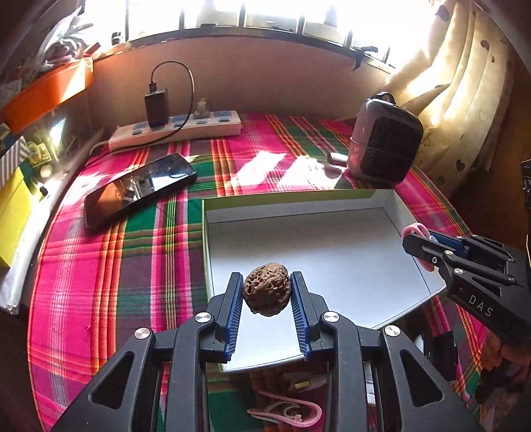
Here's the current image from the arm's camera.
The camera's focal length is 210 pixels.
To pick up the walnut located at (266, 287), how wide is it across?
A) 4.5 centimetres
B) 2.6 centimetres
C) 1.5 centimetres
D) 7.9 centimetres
B) 2.6 centimetres
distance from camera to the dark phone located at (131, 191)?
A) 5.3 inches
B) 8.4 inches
B) 8.4 inches
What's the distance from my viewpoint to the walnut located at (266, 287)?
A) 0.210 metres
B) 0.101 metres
B) 0.101 metres
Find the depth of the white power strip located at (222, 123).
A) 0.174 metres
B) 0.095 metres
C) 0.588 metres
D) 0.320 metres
D) 0.320 metres
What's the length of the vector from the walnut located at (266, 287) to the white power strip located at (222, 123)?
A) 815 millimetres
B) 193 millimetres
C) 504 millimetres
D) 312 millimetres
D) 312 millimetres
